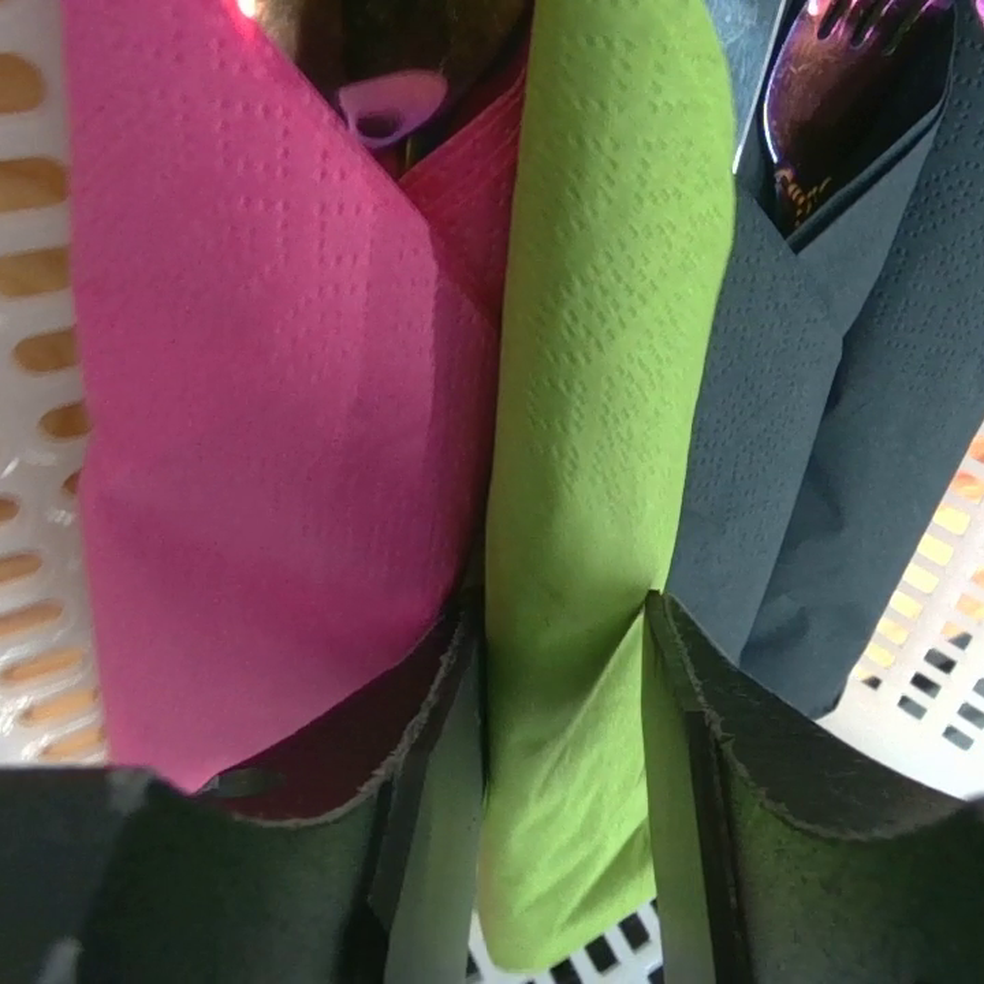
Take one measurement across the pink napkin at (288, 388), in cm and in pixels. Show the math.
Real size ≈ 4.6 cm
Endpoints: (86, 395), (492, 382)
Apparent size = √((492 − 86)² + (395 − 382)²) = 406 px
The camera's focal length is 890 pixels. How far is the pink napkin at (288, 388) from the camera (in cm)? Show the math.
Depth = focal length × real size / apparent size = 890 × 4.6 / 406 = 10.1 cm
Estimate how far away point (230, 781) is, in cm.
7.1
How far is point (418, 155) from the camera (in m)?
0.096
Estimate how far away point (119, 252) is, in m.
0.085
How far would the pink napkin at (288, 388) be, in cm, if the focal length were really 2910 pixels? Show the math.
Depth = focal length × real size / apparent size = 2910 × 4.6 / 406 = 33.0 cm
